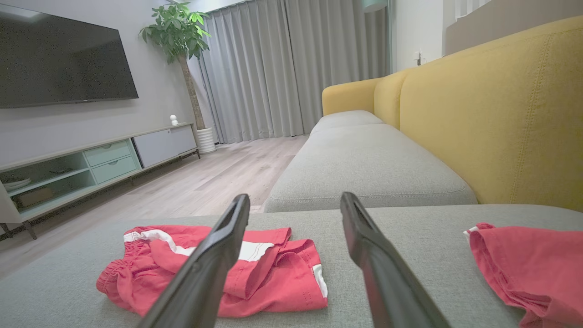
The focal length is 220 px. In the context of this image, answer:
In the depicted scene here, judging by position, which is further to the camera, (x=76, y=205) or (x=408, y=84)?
(x=76, y=205)

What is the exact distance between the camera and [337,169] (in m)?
0.70

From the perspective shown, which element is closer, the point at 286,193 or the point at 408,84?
the point at 286,193

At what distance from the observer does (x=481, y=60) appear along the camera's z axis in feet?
1.83

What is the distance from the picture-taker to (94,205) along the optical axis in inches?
73.77

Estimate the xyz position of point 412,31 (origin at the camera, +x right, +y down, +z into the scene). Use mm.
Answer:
(1089, -1364, 1975)

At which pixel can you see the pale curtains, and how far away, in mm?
[273,77], 3468 mm

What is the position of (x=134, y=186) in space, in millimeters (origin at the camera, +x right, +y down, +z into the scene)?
(-1600, 38, 2256)

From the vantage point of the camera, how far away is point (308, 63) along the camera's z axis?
3.31m

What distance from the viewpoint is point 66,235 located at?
140.5cm

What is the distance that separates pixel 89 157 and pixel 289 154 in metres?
1.77

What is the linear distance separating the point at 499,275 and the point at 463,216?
17.6cm

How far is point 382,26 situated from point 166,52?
288.9cm

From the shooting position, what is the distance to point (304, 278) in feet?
0.81

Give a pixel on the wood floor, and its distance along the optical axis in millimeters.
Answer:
(218, 173), 2212 millimeters

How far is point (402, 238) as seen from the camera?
0.32 metres

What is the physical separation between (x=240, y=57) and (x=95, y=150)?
99.31 inches

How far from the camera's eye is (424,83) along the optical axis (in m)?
0.96

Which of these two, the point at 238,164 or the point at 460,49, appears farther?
the point at 238,164
